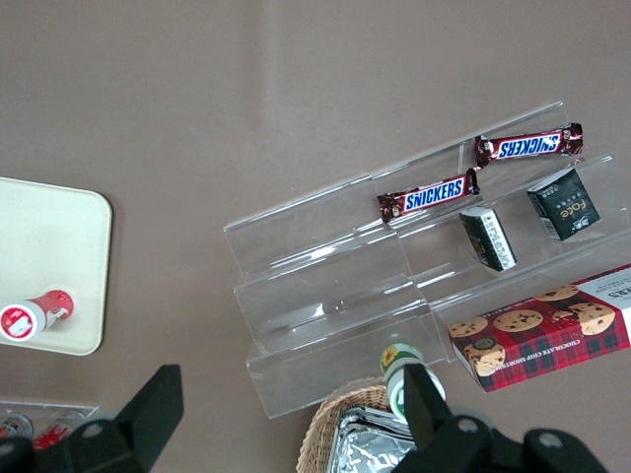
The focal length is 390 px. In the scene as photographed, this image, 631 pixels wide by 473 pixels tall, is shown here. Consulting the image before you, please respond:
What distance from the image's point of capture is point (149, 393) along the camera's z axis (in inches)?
4.63

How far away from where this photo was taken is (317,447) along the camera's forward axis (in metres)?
0.570

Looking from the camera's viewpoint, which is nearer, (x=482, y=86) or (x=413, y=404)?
(x=413, y=404)

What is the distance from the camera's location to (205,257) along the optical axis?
0.582 meters

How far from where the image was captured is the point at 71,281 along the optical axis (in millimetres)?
587

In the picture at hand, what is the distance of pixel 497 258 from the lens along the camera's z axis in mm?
468

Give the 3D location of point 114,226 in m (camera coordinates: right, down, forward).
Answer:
(-0.303, -0.011, 0.576)

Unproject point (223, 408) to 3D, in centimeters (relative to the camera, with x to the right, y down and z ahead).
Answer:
(-15.3, 27.3, 61.2)

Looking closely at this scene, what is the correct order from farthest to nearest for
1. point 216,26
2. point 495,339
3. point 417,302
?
point 216,26, point 417,302, point 495,339

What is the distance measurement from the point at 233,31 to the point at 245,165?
18.2 centimetres

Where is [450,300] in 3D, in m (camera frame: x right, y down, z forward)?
(0.183, 0.095, 0.558)

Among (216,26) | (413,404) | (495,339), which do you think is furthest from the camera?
(216,26)

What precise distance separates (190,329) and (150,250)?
0.133 metres

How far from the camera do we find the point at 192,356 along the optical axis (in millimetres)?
601

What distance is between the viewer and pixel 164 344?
59.9 centimetres

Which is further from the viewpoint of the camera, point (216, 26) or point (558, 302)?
point (216, 26)

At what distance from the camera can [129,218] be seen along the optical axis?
0.575m

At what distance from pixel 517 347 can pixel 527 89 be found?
0.370 metres

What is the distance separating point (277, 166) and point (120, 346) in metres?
0.365

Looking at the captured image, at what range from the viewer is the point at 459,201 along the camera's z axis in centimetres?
54.4

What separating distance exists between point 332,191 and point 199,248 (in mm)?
214

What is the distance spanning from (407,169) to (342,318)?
0.231m
